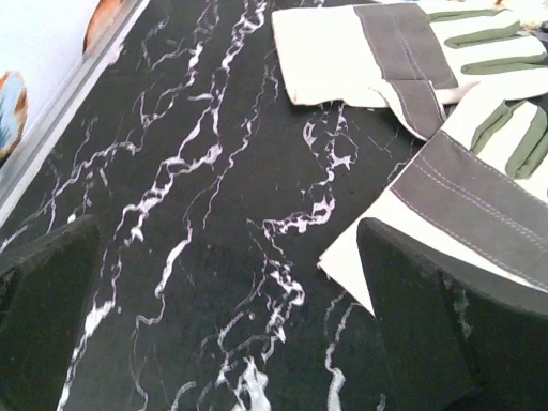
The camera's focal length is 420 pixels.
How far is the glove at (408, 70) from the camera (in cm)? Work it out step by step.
Actual size ≈ 26.3 cm
Edge pixels: (284, 78), (544, 63)
Size in pixels = √((544 − 284)² + (78 − 63)²) = 260 px
Depth = focal length × actual size / size in pixels = 420 × 26.3 / 260 = 42.5 cm
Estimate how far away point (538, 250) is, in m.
0.319
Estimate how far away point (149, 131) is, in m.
0.388
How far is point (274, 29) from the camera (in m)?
0.433
